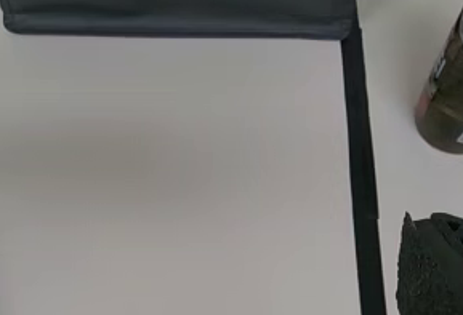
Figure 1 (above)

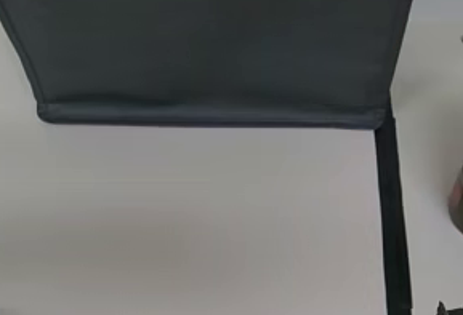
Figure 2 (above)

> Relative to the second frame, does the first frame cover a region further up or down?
down
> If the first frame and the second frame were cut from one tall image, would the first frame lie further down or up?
down
